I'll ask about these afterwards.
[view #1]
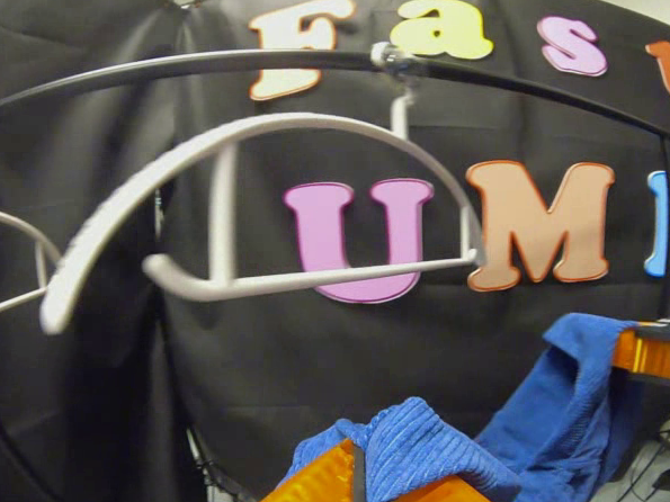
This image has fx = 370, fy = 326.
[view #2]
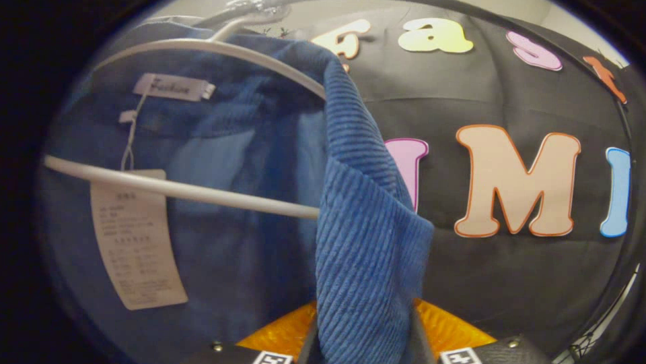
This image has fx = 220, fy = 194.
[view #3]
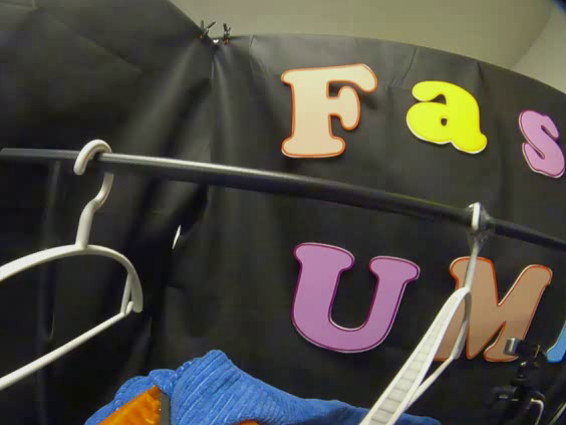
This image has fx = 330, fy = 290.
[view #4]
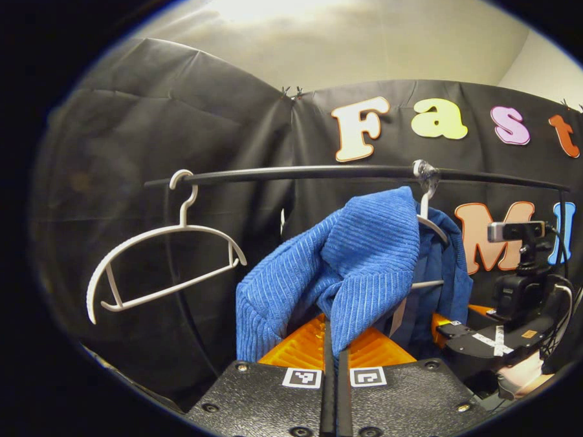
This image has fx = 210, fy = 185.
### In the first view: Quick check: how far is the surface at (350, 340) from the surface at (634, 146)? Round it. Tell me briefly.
roughly 81 centimeters

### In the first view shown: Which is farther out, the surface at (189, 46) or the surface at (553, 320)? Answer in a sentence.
The surface at (189, 46) is farther.

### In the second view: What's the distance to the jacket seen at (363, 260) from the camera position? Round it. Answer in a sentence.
The jacket seen at (363, 260) sits about 9 centimeters away.

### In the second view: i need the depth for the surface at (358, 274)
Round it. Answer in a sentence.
The depth is 8 centimeters.

